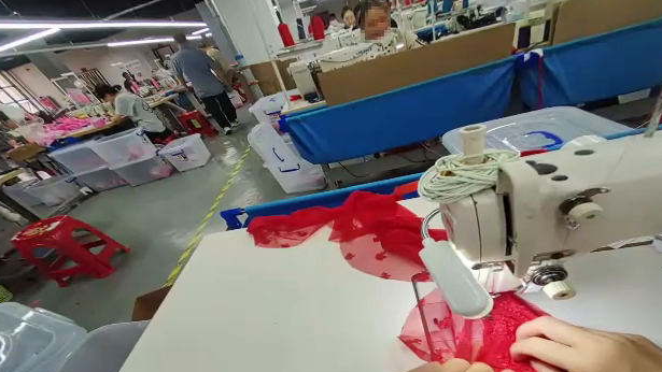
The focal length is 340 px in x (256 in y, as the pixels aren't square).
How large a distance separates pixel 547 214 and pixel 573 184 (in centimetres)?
2.7

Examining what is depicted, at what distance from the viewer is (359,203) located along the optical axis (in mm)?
630

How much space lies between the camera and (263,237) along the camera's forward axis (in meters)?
0.633

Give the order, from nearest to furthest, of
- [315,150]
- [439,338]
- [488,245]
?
1. [488,245]
2. [439,338]
3. [315,150]

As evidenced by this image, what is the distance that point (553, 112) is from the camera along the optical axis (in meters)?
1.226

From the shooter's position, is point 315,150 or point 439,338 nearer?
point 439,338

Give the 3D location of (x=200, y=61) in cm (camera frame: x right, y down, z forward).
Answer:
(-163.6, -197.4, 503.2)

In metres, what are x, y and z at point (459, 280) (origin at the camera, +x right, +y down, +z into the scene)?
(0.088, 0.085, 0.218)

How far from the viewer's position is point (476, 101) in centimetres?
175.8

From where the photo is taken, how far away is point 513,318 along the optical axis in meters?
0.306

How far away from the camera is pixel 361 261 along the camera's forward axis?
0.482 m

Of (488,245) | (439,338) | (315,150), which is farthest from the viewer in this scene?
(315,150)

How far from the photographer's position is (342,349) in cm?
32.9

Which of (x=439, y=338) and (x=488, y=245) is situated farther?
(x=439, y=338)

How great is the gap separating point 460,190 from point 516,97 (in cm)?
187.0

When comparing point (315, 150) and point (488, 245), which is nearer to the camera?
point (488, 245)

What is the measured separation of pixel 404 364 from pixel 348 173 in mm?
2006

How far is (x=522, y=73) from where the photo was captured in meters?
1.715

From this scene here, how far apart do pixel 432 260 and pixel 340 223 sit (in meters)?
0.354

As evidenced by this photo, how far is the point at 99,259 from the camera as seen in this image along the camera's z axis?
6.911ft

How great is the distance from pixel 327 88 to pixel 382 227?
1.168m

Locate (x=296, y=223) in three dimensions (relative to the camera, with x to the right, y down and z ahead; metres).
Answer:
(-0.063, 0.095, 0.636)

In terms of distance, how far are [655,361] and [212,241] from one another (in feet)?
2.137
